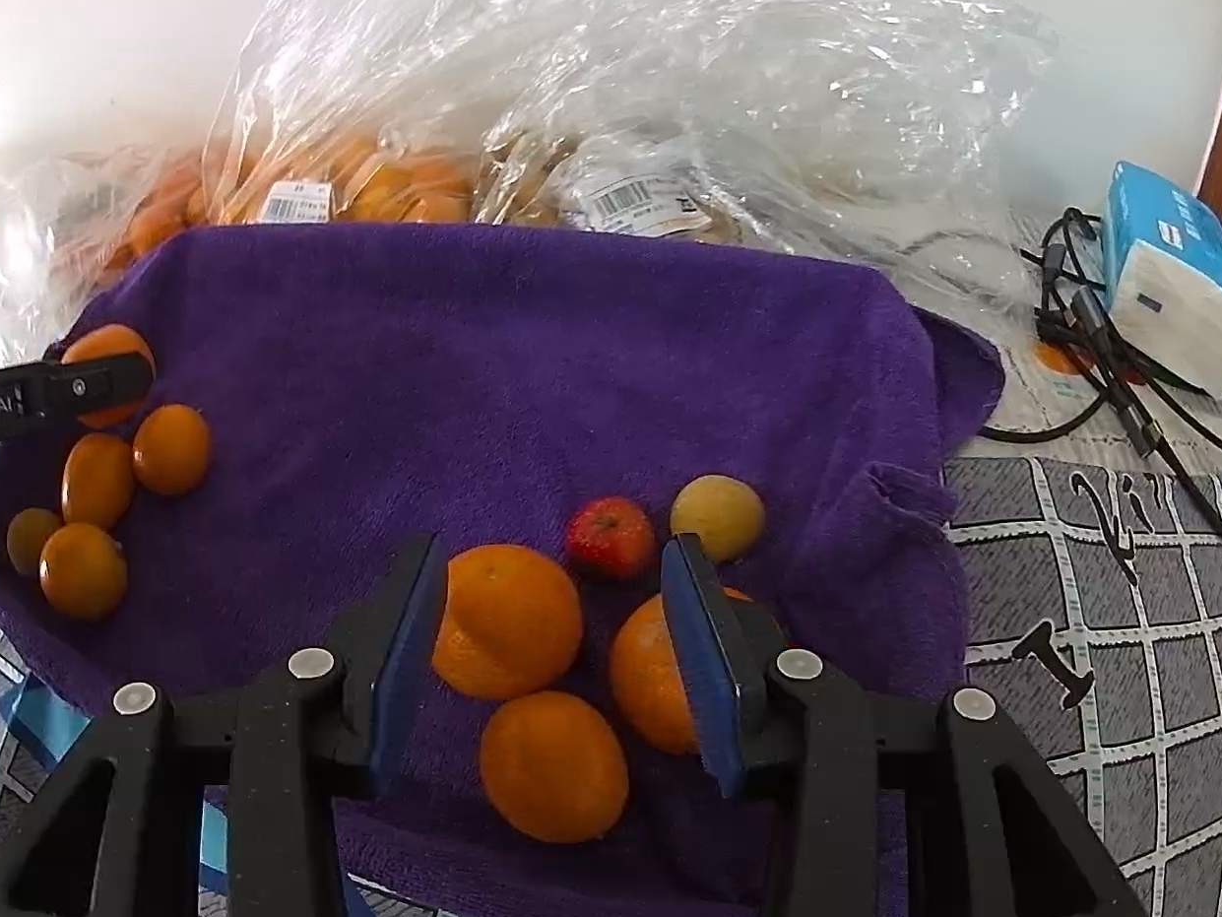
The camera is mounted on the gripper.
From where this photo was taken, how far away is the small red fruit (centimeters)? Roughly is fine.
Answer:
15 centimeters
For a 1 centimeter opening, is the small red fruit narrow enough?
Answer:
No
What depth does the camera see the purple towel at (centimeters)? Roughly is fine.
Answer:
22 centimeters
